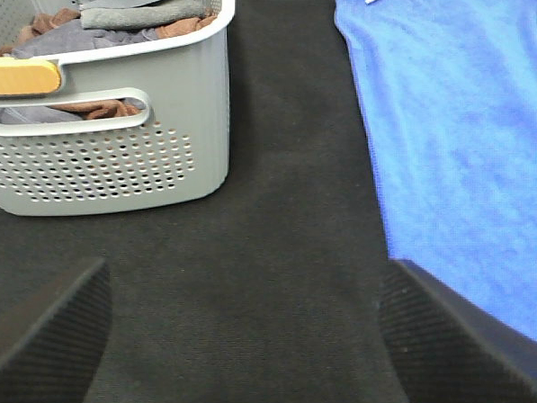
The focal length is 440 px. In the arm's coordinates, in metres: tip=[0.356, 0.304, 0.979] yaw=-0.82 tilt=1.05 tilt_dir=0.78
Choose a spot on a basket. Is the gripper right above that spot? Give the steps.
Basket: at (160, 156)
Going straight down, the gripper lands: below the image
Error right in the image: about -0.078 m
Error up in the image: about 0.196 m
Image right, in the arm's axes = (cos(yaw), sin(yaw)) = (cos(-0.82), sin(-0.82)) = (0.682, -0.731)
Image up, in the arm's axes = (-sin(yaw), cos(yaw)) = (0.731, 0.682)
Move = error right * image right + error up * image up = -0.078 * (0.682, -0.731) + 0.196 * (0.731, 0.682) = (0.090, 0.191) m
Goal = tip + move = (0.356, 0.304) + (0.090, 0.191) = (0.446, 0.495) m
Distance to move = sqrt(0.090^2 + 0.191^2) = 0.211 m
Lined up (within 0.02 m)? 0.211 >= 0.02, so no
